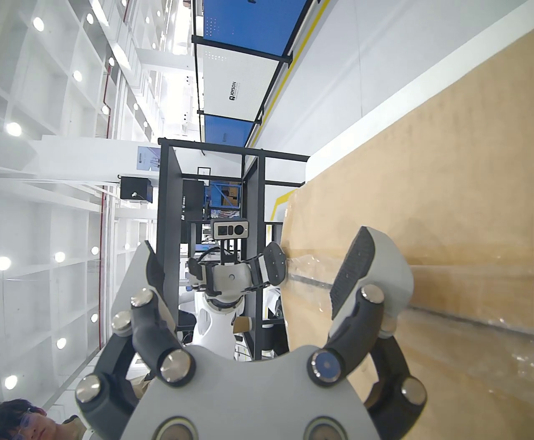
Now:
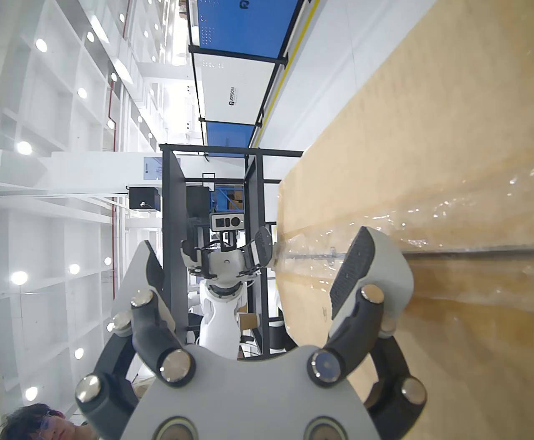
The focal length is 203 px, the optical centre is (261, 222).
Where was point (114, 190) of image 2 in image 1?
[105, 178]
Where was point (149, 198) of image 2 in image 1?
[141, 189]
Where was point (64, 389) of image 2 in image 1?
[44, 378]
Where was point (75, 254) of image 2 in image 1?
[62, 241]
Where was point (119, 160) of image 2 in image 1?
[113, 148]
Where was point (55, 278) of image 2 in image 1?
[39, 265]
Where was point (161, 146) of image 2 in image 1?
[159, 139]
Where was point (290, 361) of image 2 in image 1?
on the gripper
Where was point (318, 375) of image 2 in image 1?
on the gripper
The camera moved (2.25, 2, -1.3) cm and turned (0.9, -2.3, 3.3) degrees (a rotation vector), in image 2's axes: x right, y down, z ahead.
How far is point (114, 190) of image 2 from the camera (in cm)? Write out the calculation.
In image 1: (105, 178)
Lens distortion: small
Corrected for the turn = (105, 178) rotated by (-0.9, 2.3, -3.3) degrees = (116, 191)
Parallax in x = 116 - 114 = 2 px, too small to triangulate
Depth ≈ 323.0 cm
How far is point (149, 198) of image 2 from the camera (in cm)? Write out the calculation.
In image 1: (141, 189)
Lens distortion: small
Corrected for the turn = (141, 189) rotated by (-0.9, 2.3, -3.3) degrees = (150, 200)
Parallax in y = 200 - 198 = 2 px, too small to triangulate
Depth ≈ 342.5 cm
